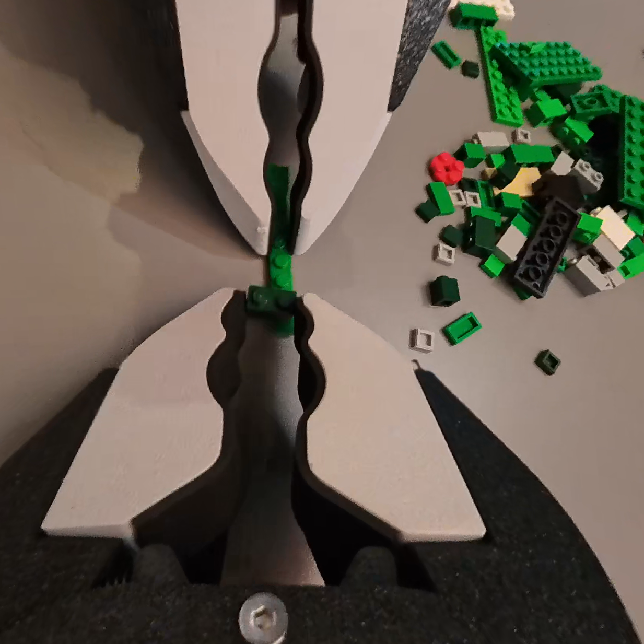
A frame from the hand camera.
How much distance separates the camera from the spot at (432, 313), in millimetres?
182 mm
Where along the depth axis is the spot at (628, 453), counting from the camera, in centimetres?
19.3 cm
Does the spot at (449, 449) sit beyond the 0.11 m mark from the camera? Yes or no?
no
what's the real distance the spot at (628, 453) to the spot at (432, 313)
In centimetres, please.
10.1 cm
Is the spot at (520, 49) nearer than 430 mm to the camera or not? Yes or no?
yes
